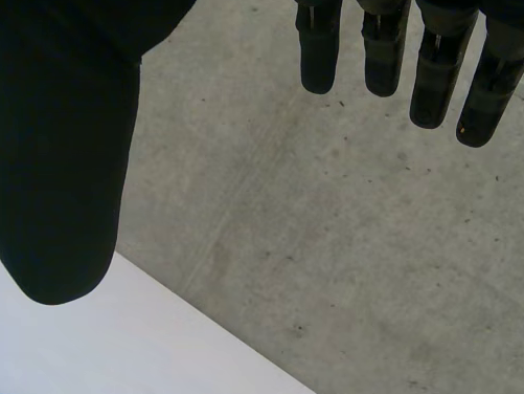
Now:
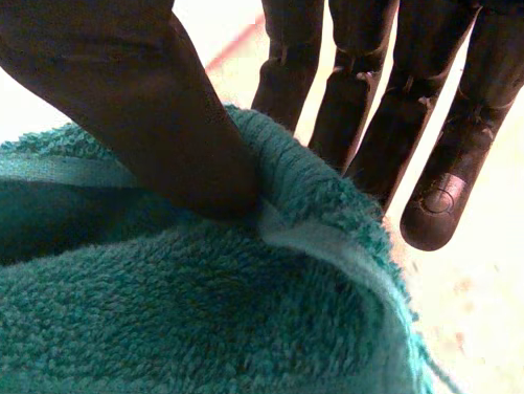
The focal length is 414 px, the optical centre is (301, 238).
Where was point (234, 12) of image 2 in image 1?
out of view
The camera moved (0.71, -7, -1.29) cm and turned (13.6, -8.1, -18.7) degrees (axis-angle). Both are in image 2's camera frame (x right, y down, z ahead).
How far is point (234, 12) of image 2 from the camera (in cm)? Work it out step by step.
Same point in image 1: out of view, so can't triangulate
Estimated depth ≈ 92.4 cm
